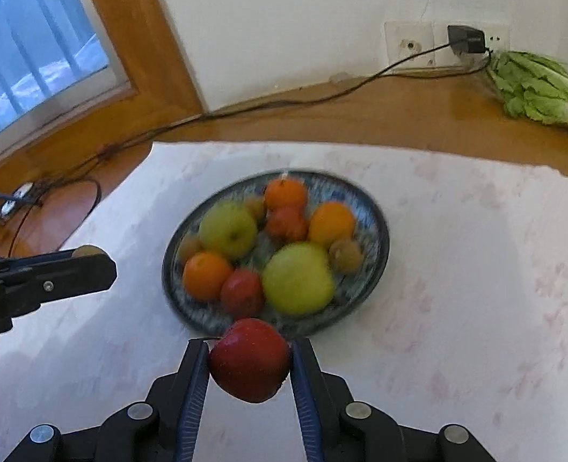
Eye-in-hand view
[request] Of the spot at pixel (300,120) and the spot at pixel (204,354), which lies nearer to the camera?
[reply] The spot at pixel (204,354), it seems.
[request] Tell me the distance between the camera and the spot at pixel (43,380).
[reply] Roughly 21.0 cm from the viewpoint.
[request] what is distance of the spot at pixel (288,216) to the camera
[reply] I'd estimate 24.3 cm.
